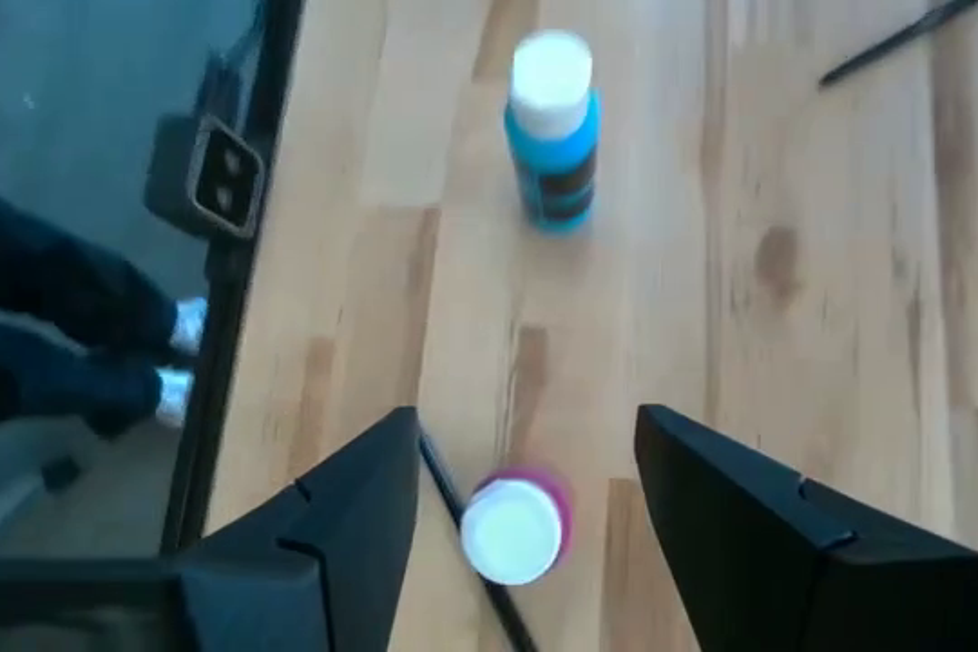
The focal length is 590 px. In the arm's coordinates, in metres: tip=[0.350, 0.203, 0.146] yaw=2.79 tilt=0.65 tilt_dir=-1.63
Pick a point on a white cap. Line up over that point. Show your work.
White cap: pixel (515, 526)
Spot straight below the gripper: (583, 457)
Error right in the picture ≈ -0.014 m
Error up in the picture ≈ -0.022 m
Picture right, in the arm's axes = (cos(yaw), sin(yaw)) = (cos(2.79), sin(2.79)) = (-0.939, 0.344)
Picture up, in the arm's axes = (-sin(yaw), cos(yaw)) = (-0.344, -0.939)
Move = error right × picture right + error up × picture up = -0.014 × (-0.939, 0.344) + (-0.022) × (-0.344, -0.939) = (0.021, 0.016) m
Goal = tip + move = (0.350, 0.203) + (0.021, 0.016) = (0.371, 0.219) m
Distance to move = √(0.021² + 0.016²) = 0.026 m
Lined up to begin with (within 0.02 m)? 0.026 ≥ 0.02, so no
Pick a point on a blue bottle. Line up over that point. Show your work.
Blue bottle: pixel (551, 133)
Spot straight below the gripper: (583, 457)
Error right in the picture ≈ -0.001 m
Error up in the picture ≈ 0.103 m
Picture right, in the arm's axes = (cos(yaw), sin(yaw)) = (cos(2.79), sin(2.79)) = (-0.939, 0.344)
Picture up, in the arm's axes = (-sin(yaw), cos(yaw)) = (-0.344, -0.939)
Move = error right × picture right + error up × picture up = -0.001 × (-0.939, 0.344) + 0.103 × (-0.344, -0.939) = (-0.034, -0.097) m
Goal = tip + move = (0.350, 0.203) + (-0.034, -0.097) = (0.316, 0.106) m
Distance to move = √((-0.034)² + (-0.097)²) = 0.103 m
Lined up to begin with (within 0.02 m)? 0.103 ≥ 0.02, so no
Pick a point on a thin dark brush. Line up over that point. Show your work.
Thin dark brush: pixel (446, 488)
Spot straight below the gripper: (583, 457)
Error right in the picture ≈ -0.060 m
Error up in the picture ≈ -0.013 m
Picture right, in the arm's axes = (cos(yaw), sin(yaw)) = (cos(2.79), sin(2.79)) = (-0.939, 0.344)
Picture up, in the arm's axes = (-sin(yaw), cos(yaw)) = (-0.344, -0.939)
Move = error right × picture right + error up × picture up = -0.060 × (-0.939, 0.344) + (-0.013) × (-0.344, -0.939) = (0.061, -0.008) m
Goal = tip + move = (0.350, 0.203) + (0.061, -0.008) = (0.411, 0.195) m
Distance to move = √(0.061² + (-0.008)²) = 0.062 m
Lined up to begin with (within 0.02 m)? 0.062 ≥ 0.02, so no
